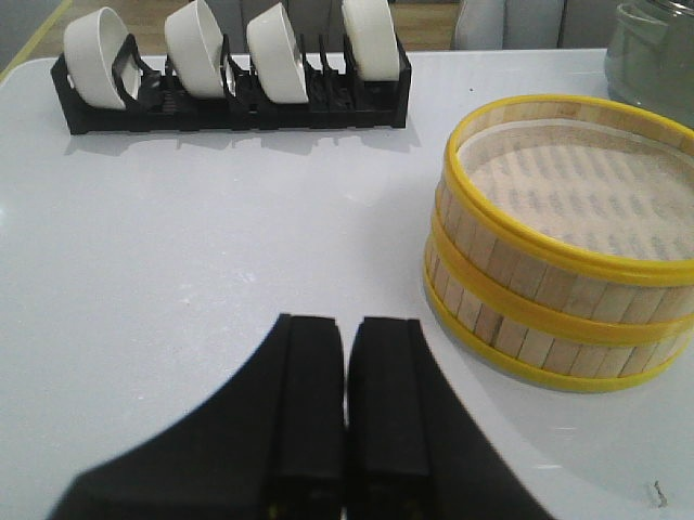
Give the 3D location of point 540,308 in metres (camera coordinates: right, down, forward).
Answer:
(0.127, 0.048, 0.351)

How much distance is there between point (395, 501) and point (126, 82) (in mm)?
668

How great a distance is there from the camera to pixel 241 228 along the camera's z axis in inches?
20.39

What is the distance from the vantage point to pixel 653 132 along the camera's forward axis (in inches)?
17.84

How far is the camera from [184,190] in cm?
56.2

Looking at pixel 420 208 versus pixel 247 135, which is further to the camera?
pixel 247 135

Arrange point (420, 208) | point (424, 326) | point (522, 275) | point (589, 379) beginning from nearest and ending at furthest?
point (522, 275) < point (589, 379) < point (424, 326) < point (420, 208)

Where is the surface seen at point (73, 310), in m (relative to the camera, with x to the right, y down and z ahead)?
(-0.222, 0.060, 0.433)

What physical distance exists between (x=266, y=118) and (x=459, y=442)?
609mm

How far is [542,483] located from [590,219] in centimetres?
18.9

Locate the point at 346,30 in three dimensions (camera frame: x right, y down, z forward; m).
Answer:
(-0.002, -0.246, 0.641)

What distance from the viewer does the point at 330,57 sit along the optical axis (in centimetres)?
82.5

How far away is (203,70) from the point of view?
0.611 m

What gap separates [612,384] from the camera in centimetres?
38.9

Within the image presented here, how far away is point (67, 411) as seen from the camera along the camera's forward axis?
0.368m

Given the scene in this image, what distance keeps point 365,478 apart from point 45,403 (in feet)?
1.240

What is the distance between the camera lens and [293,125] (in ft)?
2.158

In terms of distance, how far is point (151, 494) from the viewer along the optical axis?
0.060 meters

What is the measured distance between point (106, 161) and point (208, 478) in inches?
23.48

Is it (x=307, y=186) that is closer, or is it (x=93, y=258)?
(x=93, y=258)

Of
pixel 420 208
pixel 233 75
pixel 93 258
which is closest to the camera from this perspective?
pixel 93 258

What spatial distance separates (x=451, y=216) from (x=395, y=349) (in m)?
0.299

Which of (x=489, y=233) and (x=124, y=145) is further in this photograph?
(x=124, y=145)
